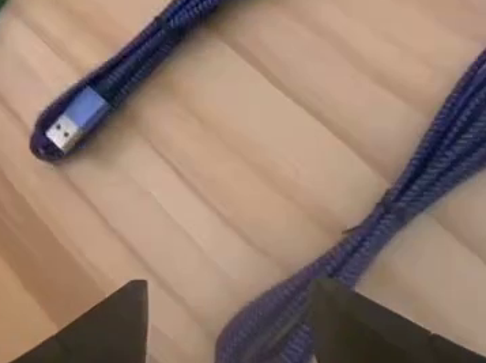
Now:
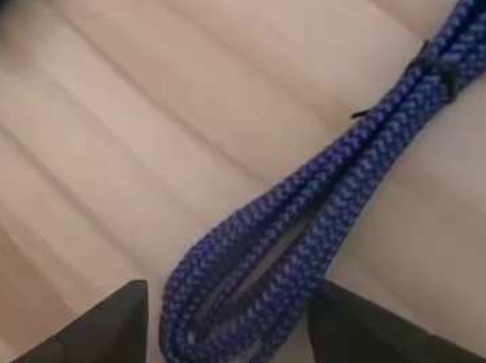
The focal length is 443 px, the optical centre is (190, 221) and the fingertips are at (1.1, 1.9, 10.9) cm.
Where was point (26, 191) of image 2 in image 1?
[113, 257]
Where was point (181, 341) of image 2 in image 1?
out of view
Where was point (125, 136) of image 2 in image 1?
[183, 223]
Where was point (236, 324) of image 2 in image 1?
out of view
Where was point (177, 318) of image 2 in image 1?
out of view
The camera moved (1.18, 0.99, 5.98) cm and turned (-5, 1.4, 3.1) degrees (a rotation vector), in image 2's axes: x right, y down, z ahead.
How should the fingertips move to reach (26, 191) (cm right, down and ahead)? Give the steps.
Same point in image 1: (113, 257)
Lens distortion: small
Corrected for the turn = (113, 257) rotated by (5, -1.4, -3.1) degrees = (103, 223)
Shift in x = 103 − 26 = 77 px
Pixels from centre = 103 − 190 = -87 px
Depth = (focal length × move right − pixels from centre × move ahead) ÷ shift = (443 × 1.18 − (-87) × 5.98) ÷ 77 = (522.74 − (-520.26)) ÷ 77 = 1043 ÷ 77 = 13.5 cm
Right of the camera = (x − centre x) × depth ÷ focal length = (26 − 190) × 13.5 ÷ 443 = -5.0 cm
Down from the camera = (y − centre y) × depth ÷ focal length = (191 − 221) × 13.5 ÷ 443 = -0.9 cm
From the fingertips = (right, down, depth) − fingertips = (-5.0, -0.9, 13.5) − (1.1, 1.9, 10.9) = (-6.1, -2.8, 2.6) cm
Would the fingertips close on that exact spot? no
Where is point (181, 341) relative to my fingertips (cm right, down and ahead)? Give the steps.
Same point in image 1: out of view, so can't triangulate
Depth by eye ≈ 10.9 cm
Right of the camera = (x − centre x) × depth ÷ focal length = (181 − 190) × 10.9 ÷ 443 = -0.2 cm
Down from the camera = (y − centre y) × depth ÷ focal length = (341 − 221) × 10.9 ÷ 443 = 3.0 cm
From the fingertips = (right, down, depth) − fingertips = (-0.2, 3.0, 10.9) − (1.1, 1.9, 10.9) = (-1.3, 1.1, 0.0) cm
Would the fingertips close on that exact spot? maybe
